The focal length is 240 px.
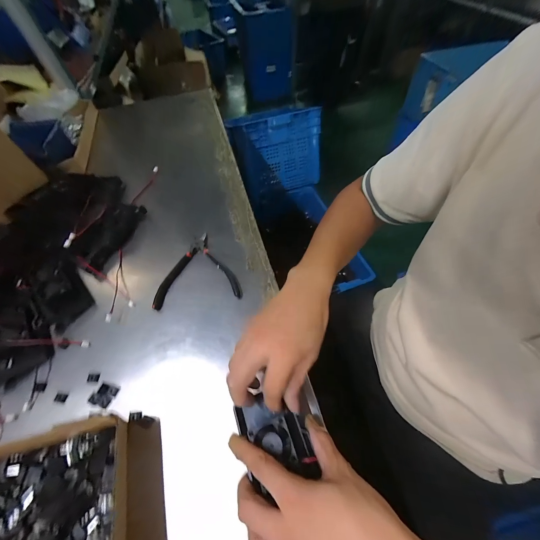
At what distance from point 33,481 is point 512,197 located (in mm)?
525

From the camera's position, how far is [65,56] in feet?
3.084

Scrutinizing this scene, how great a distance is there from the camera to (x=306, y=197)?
4.182 ft

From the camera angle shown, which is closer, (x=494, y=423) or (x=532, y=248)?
(x=532, y=248)

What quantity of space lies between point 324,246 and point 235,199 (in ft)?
0.814

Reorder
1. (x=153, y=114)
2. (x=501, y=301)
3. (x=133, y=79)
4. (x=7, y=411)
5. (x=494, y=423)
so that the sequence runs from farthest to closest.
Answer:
(x=133, y=79), (x=153, y=114), (x=7, y=411), (x=494, y=423), (x=501, y=301)

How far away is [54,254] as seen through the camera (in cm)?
40.8

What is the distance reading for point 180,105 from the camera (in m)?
0.720

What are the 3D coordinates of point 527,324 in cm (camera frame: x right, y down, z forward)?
(22.5, 4.8, 21.1)

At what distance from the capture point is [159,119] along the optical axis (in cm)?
81.2

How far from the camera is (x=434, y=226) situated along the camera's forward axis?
0.285 m

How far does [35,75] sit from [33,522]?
1185mm

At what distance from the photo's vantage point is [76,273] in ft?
1.311

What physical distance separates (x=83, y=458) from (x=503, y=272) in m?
0.454

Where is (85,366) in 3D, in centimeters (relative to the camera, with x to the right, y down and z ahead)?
(-25.0, 13.1, 32.7)

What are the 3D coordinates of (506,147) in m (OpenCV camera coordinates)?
(0.203, -0.105, 0.206)

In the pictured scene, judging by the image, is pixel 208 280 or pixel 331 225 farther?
pixel 208 280

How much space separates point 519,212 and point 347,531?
0.284 meters

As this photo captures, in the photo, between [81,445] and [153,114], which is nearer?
[81,445]

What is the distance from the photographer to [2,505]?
0.733 feet

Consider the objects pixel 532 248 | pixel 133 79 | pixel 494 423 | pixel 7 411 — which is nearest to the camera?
pixel 532 248

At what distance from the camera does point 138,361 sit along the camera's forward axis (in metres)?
0.332

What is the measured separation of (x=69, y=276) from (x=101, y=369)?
172 millimetres
